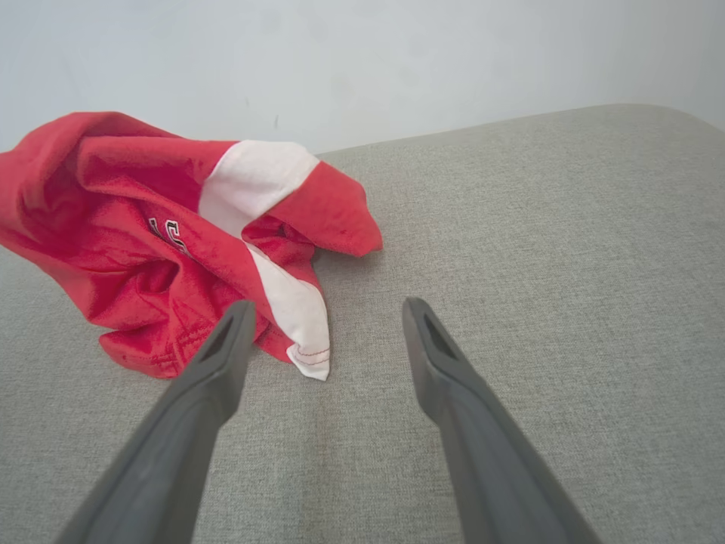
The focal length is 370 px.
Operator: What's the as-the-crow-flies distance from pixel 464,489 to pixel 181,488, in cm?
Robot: ~5.1cm.
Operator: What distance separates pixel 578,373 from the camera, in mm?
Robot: ~177mm.
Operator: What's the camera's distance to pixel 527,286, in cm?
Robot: ~21.9cm.
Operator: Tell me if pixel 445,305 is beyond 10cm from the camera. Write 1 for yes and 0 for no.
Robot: 1
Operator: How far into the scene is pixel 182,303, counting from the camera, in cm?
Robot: ~18.5cm.
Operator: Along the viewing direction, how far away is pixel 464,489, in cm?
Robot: ~6.6cm.
